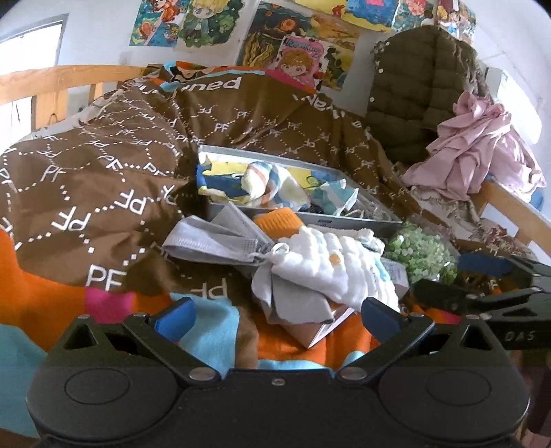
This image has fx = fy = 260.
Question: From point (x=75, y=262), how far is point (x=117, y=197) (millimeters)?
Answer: ~92 millimeters

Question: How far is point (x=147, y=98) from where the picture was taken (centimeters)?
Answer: ~60.5 centimeters

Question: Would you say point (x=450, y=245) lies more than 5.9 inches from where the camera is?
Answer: yes

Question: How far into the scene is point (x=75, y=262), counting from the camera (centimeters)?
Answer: ~15.8 centimeters

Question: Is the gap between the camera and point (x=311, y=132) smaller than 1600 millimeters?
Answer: yes

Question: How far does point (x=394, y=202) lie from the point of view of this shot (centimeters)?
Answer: ~56.9 centimeters

